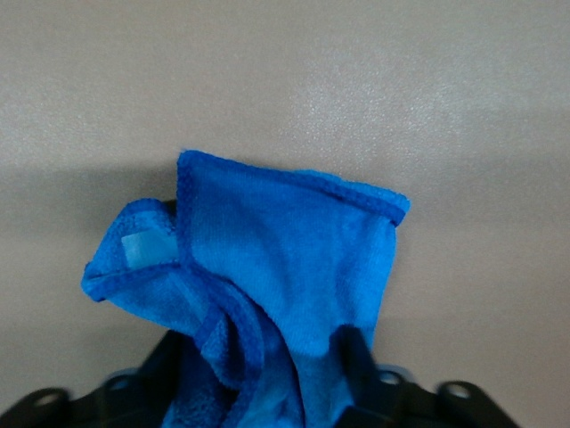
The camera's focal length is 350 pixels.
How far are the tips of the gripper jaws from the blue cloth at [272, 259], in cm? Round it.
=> 6 cm.
